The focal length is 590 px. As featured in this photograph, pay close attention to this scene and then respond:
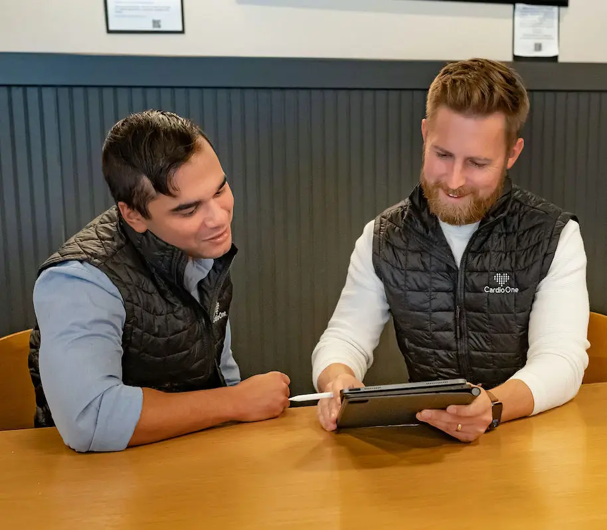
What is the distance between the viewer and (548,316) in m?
1.42

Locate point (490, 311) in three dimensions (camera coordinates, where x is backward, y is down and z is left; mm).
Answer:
(-1539, 123, -491)

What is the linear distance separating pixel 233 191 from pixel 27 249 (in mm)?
748

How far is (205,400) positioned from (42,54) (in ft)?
4.63

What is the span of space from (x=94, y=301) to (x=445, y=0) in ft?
5.83

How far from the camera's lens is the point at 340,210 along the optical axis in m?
2.24

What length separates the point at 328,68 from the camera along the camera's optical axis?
7.00 ft

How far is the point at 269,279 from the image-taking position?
2.24m

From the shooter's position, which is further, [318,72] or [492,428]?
[318,72]

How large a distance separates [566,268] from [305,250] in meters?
1.02

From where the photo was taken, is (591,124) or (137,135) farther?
(591,124)

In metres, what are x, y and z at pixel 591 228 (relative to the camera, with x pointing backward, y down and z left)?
(-2.42, -0.15, -1.19)

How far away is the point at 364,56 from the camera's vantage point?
7.16 ft

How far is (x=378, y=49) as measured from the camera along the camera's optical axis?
2.19 metres

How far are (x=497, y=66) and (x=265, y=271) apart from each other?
43.9 inches

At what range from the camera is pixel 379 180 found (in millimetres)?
2260

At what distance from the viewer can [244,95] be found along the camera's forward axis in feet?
6.94

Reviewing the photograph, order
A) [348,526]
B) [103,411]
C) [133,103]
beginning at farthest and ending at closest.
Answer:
[133,103] > [103,411] > [348,526]

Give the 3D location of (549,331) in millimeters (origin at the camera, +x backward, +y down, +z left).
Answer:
(-1391, 158, -583)

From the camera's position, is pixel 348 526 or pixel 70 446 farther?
pixel 70 446

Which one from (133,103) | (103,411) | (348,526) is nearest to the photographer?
(348,526)

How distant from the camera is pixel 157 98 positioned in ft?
6.75

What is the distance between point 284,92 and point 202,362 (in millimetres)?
1146
